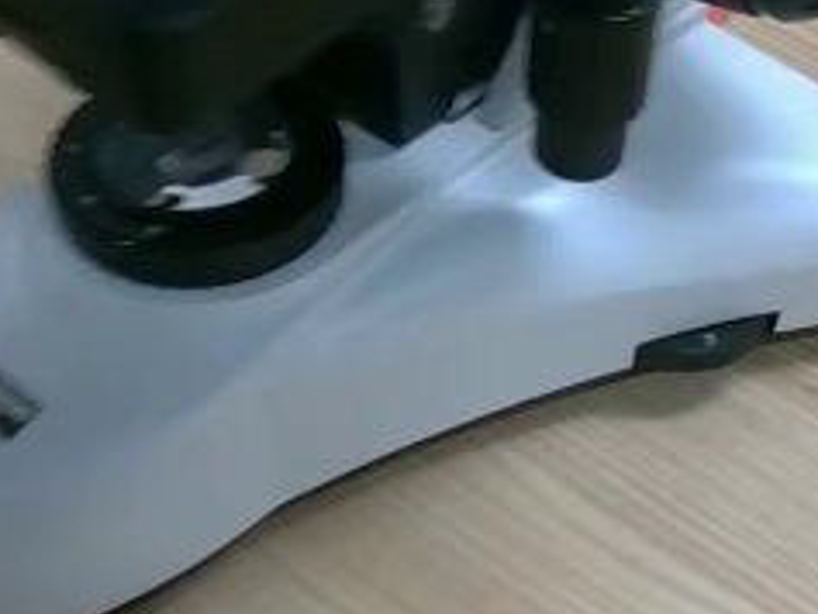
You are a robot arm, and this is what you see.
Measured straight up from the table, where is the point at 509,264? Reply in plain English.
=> Its height is 5.8 cm.
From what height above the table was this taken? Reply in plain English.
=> The camera is at 28.9 cm.
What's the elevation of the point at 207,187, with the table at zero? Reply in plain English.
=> It's 8.4 cm up.
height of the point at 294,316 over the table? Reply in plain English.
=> Its height is 6.6 cm.
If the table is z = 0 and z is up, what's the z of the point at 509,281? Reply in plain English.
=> It's 5.5 cm up.
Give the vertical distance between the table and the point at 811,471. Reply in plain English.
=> Its height is 0.0 cm.
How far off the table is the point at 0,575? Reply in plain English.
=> It's 3.2 cm up.
